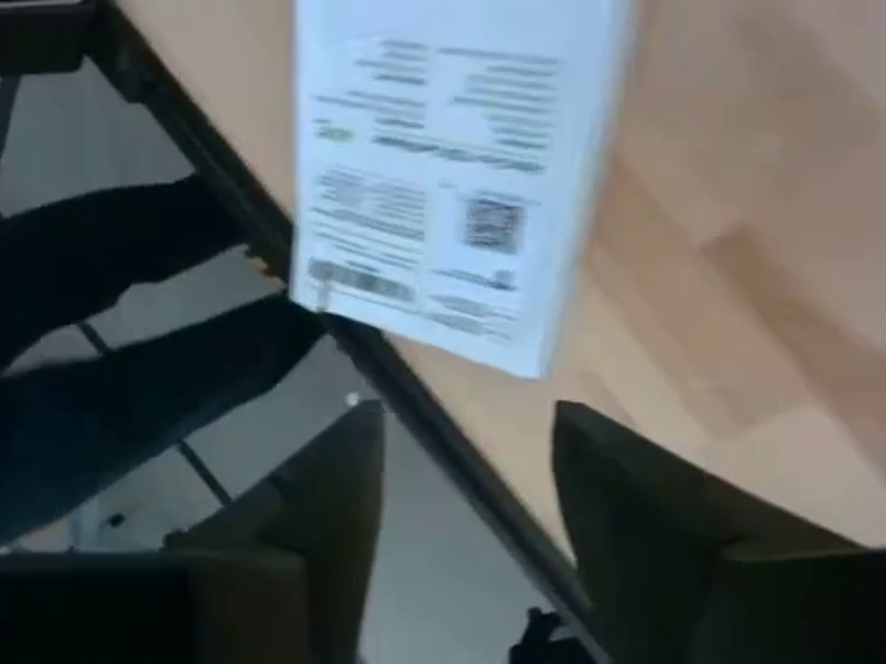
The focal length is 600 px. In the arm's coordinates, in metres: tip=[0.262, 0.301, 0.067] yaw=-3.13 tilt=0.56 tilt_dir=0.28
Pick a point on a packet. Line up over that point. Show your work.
Packet: at (453, 177)
Where the gripper would land: (585, 307)
Gap right in the image ≈ -0.038 m
Gap up in the image ≈ 0.029 m
Image right, in the arm's axes = (cos(yaw), sin(yaw)) = (cos(-3.13), sin(-3.13)) = (-1.000, -0.012)
Image up, in the arm's axes = (-sin(yaw), cos(yaw)) = (0.012, -1.000)
Move = gap right × image right + gap up × image up = -0.038 × (-1.000, -0.012) + 0.029 × (0.012, -1.000) = (0.038, -0.029) m
Target = tip + move = (0.262, 0.301) + (0.038, -0.029) = (0.300, 0.272) m
Distance to move = √(0.038² + (-0.029)²) = 0.048 m
Lined up before the move (within 0.02 m)? 0.048 ≥ 0.02, so no
